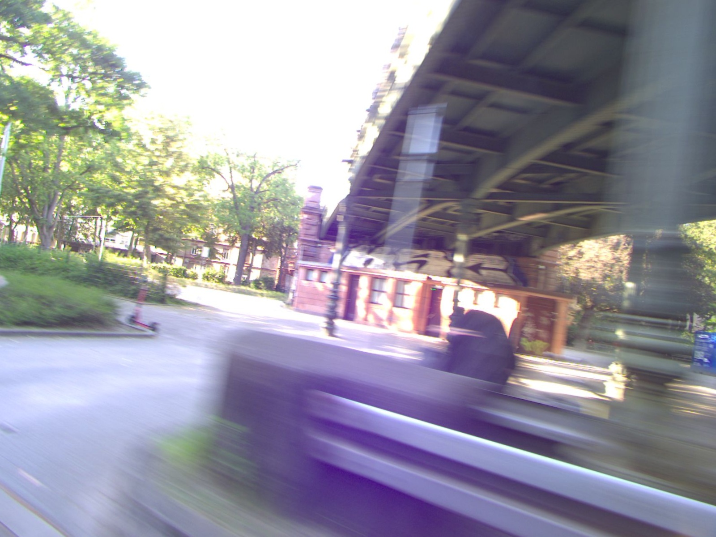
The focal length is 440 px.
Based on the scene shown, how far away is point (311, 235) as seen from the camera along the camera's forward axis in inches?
1106

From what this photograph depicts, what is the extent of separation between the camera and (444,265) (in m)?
24.4

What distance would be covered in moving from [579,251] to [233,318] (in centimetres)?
2247

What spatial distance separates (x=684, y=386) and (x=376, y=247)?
24597mm

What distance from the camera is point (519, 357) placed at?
397cm

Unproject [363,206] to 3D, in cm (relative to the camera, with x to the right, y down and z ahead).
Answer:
(23, -271, 2019)

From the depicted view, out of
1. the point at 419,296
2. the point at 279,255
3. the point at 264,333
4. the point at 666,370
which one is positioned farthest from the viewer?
the point at 279,255

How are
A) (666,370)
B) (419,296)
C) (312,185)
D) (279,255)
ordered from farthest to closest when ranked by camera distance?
(279,255) > (312,185) > (419,296) > (666,370)

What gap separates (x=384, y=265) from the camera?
2547cm

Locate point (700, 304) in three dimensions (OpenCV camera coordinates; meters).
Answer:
(1.35, 0.14, 1.84)

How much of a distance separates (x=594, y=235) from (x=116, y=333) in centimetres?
1741

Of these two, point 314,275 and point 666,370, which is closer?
point 666,370

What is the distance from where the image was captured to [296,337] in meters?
13.6

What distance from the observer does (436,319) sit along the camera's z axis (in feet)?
69.6

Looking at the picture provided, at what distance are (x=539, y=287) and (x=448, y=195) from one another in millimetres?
10847

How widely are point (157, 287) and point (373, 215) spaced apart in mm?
11206

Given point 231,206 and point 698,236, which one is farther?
point 231,206

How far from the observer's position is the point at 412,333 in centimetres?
2115

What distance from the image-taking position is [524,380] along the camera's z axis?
4.07 metres

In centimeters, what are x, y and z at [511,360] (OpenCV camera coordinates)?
(125, 73, 369)

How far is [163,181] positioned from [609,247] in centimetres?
2504

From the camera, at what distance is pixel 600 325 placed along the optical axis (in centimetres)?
4165
